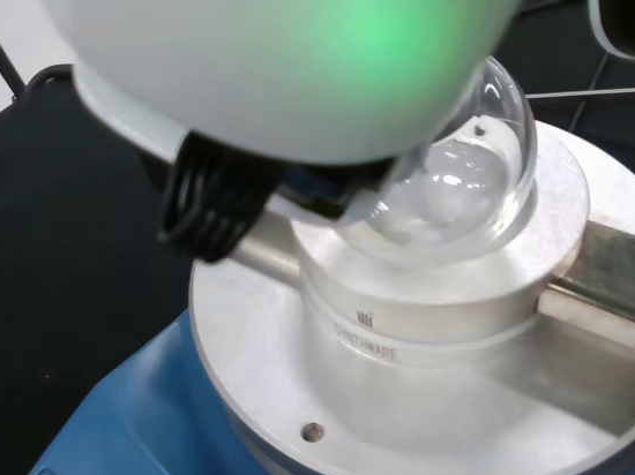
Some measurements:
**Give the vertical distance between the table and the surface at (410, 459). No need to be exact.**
It's 91 mm up.

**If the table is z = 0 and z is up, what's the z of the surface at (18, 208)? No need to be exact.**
It's 0 mm up.

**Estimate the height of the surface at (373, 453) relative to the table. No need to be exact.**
It's 92 mm up.

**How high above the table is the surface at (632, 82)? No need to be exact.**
It's 0 mm up.

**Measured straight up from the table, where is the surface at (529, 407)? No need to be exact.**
Its height is 91 mm.

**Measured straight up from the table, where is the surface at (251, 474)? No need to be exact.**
It's 59 mm up.

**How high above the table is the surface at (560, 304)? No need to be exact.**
It's 109 mm up.

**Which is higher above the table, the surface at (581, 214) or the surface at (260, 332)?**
It's the surface at (581, 214).

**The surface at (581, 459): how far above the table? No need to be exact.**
Its height is 91 mm.

